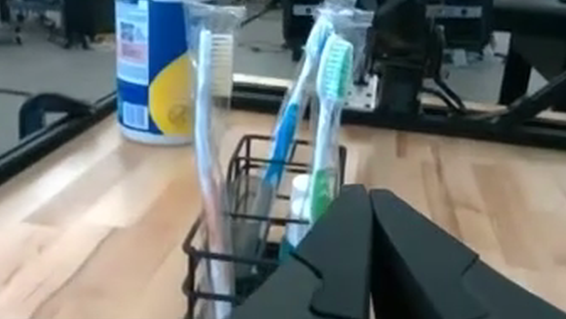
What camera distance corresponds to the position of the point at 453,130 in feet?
2.34

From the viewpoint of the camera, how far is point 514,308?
0.06 m

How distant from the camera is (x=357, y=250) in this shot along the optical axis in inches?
3.07

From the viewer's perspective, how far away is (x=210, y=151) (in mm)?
269

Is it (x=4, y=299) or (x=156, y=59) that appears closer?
(x=4, y=299)

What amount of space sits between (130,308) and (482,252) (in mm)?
285

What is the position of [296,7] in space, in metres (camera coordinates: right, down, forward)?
(0.013, -0.142, 0.501)

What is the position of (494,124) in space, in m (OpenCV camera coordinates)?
(0.280, -0.047, 0.706)

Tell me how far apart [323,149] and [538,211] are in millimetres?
357

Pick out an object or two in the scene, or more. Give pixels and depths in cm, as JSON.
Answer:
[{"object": "caddy", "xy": [262, 220], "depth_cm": 29.6}]

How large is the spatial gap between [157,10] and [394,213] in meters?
0.52

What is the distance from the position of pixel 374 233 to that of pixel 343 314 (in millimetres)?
27

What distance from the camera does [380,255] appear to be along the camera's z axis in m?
0.09

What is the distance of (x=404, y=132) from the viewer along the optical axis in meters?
0.71

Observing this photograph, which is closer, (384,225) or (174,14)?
(384,225)

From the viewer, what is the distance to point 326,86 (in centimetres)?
26.0

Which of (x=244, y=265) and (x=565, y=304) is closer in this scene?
(x=244, y=265)

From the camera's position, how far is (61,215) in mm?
483
